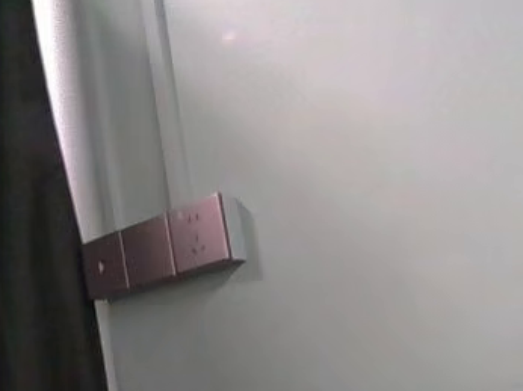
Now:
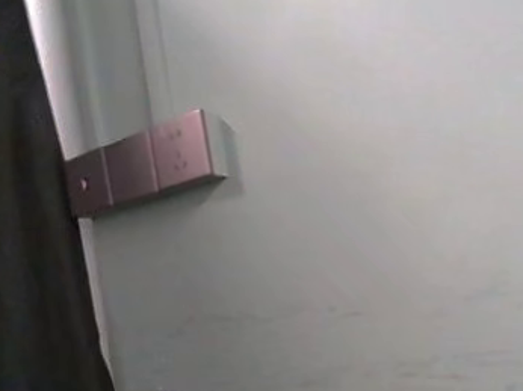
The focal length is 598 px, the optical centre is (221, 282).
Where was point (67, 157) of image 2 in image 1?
[85, 241]
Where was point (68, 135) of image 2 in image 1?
[87, 219]
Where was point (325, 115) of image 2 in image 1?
[345, 199]
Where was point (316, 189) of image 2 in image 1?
[337, 274]
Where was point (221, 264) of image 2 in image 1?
[239, 350]
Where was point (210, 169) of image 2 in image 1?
[229, 253]
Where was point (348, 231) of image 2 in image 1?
[371, 318]
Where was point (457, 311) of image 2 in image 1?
out of view
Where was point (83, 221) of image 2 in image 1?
[100, 303]
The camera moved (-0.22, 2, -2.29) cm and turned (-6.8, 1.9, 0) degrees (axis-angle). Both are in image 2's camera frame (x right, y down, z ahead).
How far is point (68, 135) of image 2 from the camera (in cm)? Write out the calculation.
Same point in image 1: (87, 219)
Lens distortion: small
Corrected for the turn = (87, 219) rotated by (6.8, -1.9, 0) degrees = (63, 145)
Disparity in y = 145 - 135 = 10 px
Pixels from centre = 145 - 282 = -137 px
Depth = (focal length * move down - pixels from centre * move ahead) / disparity = (598 * 2 - (-137) * (-2.29)) / 10 = (1196 - 313.73) / 10 = 882.27 / 10 = 88.2 cm
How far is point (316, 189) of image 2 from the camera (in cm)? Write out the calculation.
Same point in image 1: (337, 274)
Lens distortion: small
Corrected for the turn = (337, 274) rotated by (6.8, -1.9, 0) degrees = (317, 203)
Disparity in y = 203 - 189 = 14 px
Pixels from centre = 203 - 282 = -79 px
Depth = (focal length * move down - pixels from centre * move ahead) / disparity = (598 * 2 - (-79) * (-2.29)) / 14 = (1196 - 180.91) / 14 = 1015.09 / 14 = 72.5 cm
